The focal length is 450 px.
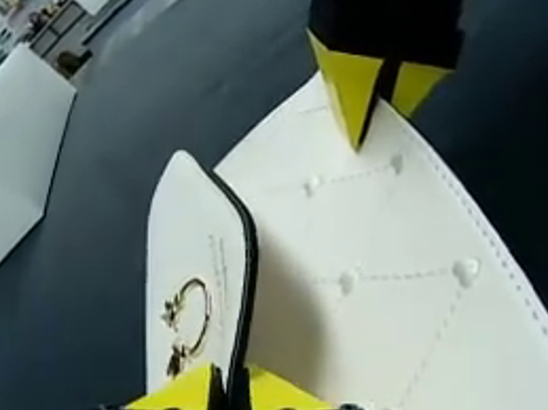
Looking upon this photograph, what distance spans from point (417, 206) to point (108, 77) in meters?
0.649

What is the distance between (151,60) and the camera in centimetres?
57.0

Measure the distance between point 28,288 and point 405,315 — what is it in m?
0.415

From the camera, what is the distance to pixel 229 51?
419 mm

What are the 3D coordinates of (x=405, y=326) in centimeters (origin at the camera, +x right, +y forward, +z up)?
(3.5, 11.2, -3.2)

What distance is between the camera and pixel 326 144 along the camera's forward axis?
0.170m

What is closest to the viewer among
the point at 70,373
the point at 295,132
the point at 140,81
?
the point at 295,132

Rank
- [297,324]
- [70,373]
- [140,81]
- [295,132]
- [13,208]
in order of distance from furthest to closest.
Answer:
[140,81] → [13,208] → [70,373] → [295,132] → [297,324]

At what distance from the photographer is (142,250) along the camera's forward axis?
314 mm

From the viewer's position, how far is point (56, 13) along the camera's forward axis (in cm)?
452.0

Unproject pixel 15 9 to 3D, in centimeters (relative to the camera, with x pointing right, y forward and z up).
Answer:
(-309.2, 444.3, 243.8)

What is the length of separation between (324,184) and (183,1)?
0.623 m

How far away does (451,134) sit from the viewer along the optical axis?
0.208 metres

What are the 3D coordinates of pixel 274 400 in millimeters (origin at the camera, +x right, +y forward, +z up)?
(1, 96, -45)

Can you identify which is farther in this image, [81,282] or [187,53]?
[187,53]

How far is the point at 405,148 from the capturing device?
0.457 feet

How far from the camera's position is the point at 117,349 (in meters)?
0.266

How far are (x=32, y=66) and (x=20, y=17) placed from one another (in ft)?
16.809

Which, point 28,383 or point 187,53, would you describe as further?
point 187,53

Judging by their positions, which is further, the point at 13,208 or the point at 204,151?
the point at 13,208

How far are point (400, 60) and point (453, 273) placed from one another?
78 millimetres

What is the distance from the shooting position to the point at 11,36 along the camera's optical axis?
15.173ft

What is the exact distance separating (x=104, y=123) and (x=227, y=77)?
0.226 meters
